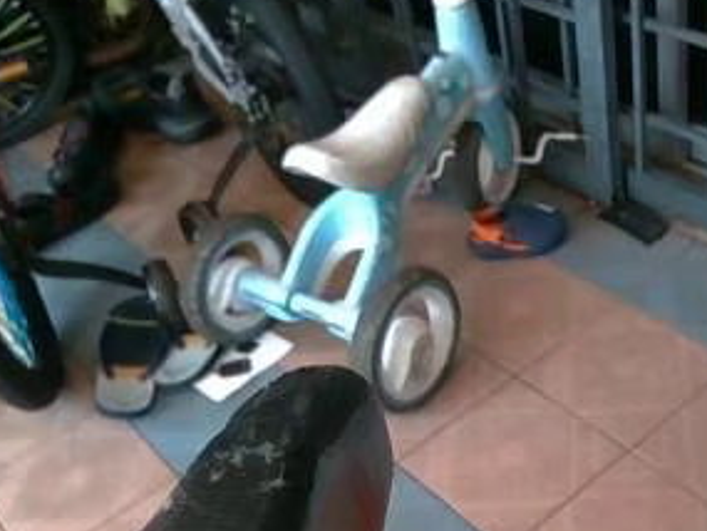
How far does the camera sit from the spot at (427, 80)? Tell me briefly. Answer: The camera sees the spot at (427, 80) at a depth of 127.7 cm.
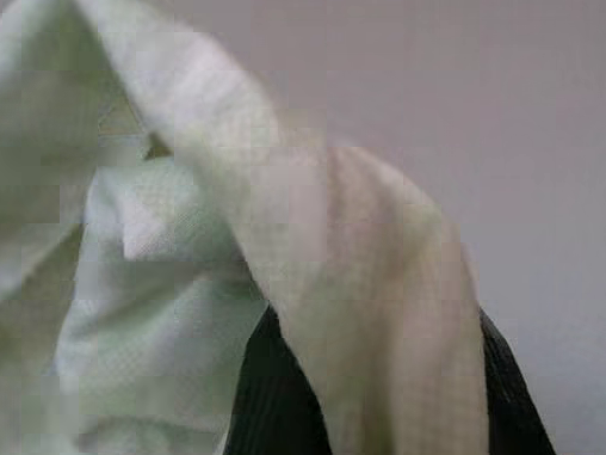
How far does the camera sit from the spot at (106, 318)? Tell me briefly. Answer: The camera sees the spot at (106, 318) at a depth of 9.6 cm.
